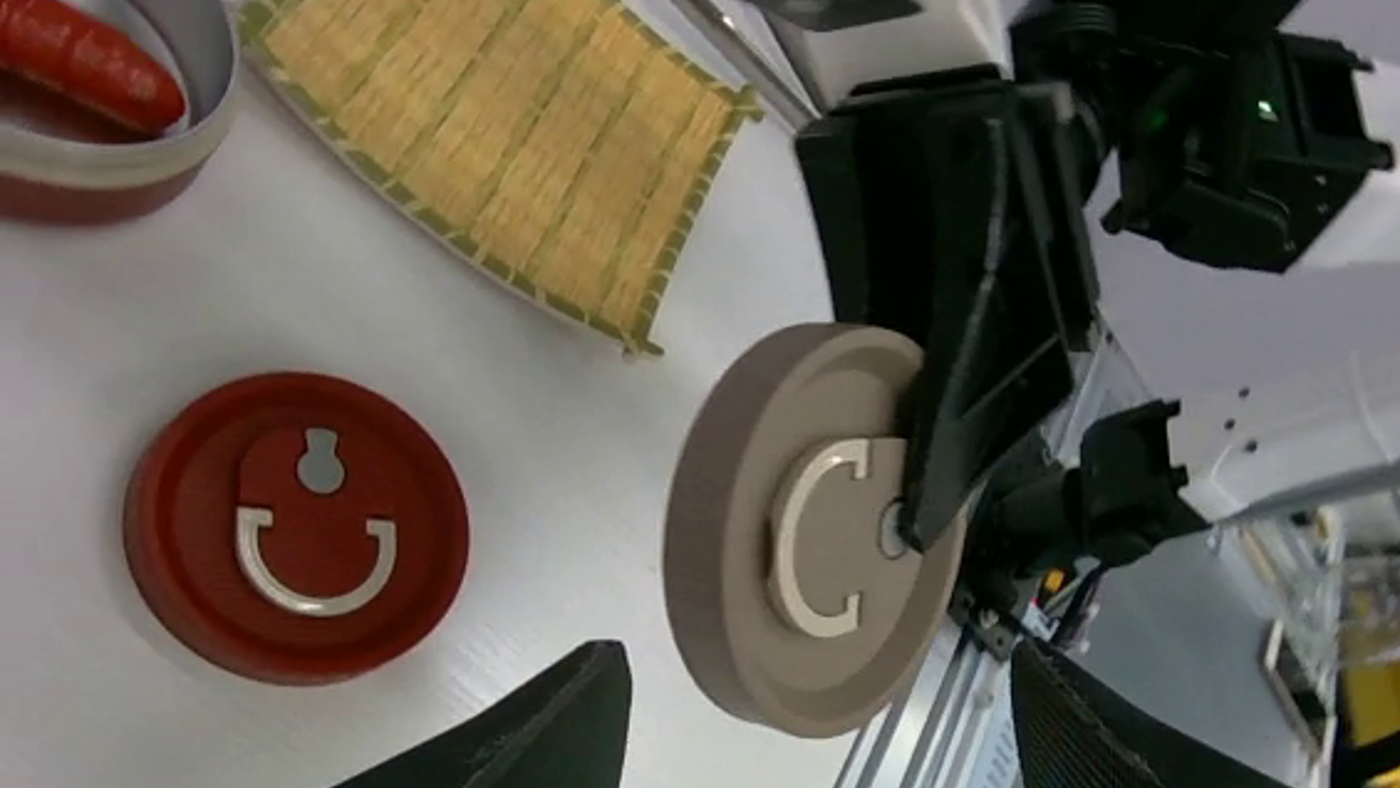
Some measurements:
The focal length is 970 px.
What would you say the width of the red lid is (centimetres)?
11.2 cm
